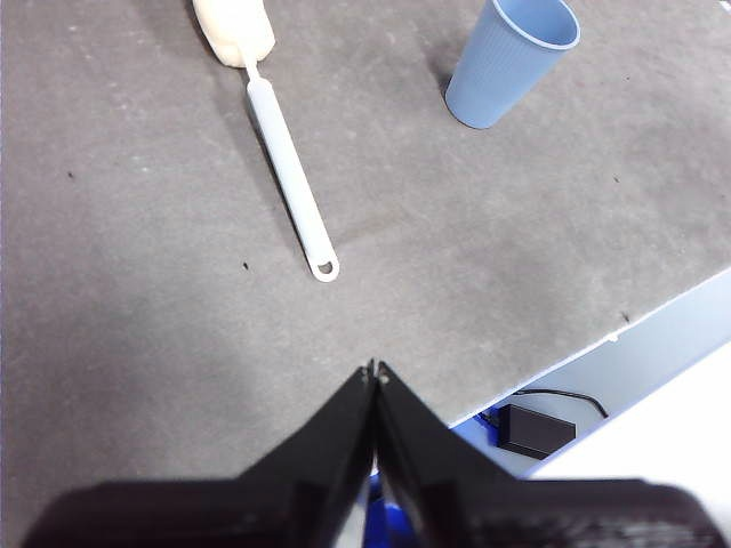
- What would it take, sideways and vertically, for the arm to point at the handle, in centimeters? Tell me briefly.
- Shift it 6.1 centimeters to the left and 0.8 centimeters up.
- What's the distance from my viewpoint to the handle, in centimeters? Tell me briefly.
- 37.3 centimeters.
